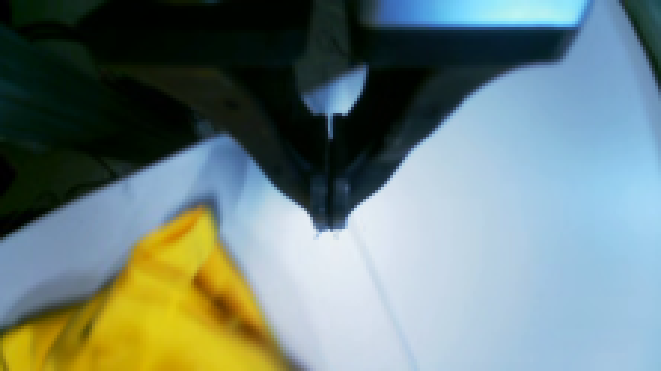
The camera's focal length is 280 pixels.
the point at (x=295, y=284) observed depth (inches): 8.5
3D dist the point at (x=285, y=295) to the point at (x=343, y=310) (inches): 1.8
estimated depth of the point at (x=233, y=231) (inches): 8.4
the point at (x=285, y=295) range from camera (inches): 8.4
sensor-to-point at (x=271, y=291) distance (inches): 8.4
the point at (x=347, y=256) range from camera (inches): 8.6
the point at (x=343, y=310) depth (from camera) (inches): 8.6
